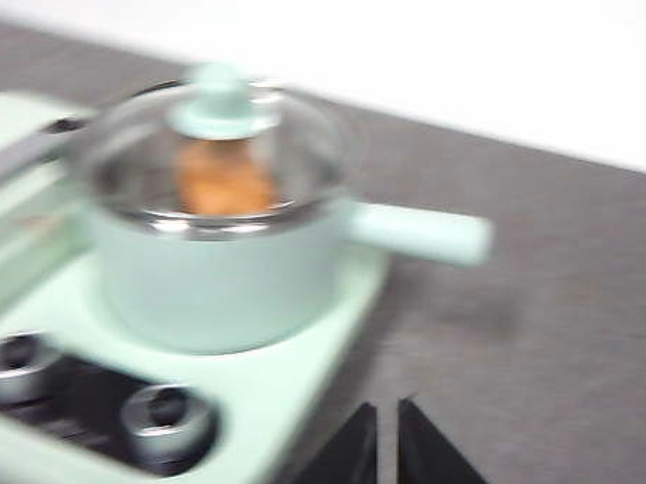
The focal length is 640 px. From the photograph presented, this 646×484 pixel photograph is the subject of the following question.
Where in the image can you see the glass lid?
[217,143]

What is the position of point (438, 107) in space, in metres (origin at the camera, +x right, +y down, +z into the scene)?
(0.137, -0.160, 0.766)

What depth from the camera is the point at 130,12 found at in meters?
0.862

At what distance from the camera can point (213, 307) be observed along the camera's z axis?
0.349 m

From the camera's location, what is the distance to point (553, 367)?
0.447 meters

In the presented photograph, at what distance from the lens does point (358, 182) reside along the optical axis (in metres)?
0.643

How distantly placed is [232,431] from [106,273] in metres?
0.111

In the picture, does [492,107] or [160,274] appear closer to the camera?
[160,274]

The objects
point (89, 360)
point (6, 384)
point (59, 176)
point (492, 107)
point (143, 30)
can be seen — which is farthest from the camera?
point (143, 30)

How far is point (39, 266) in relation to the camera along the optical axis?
1.340 ft

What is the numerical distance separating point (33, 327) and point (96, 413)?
7.8 centimetres

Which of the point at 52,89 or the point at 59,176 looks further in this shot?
the point at 52,89

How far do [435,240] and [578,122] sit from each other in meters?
0.430

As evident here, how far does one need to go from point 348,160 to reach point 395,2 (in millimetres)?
425

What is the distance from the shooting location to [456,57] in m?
0.731

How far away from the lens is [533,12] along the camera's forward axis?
676mm

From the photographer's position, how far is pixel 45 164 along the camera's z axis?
0.425 meters

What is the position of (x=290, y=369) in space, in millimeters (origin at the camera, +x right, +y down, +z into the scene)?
(-18, 72, 362)
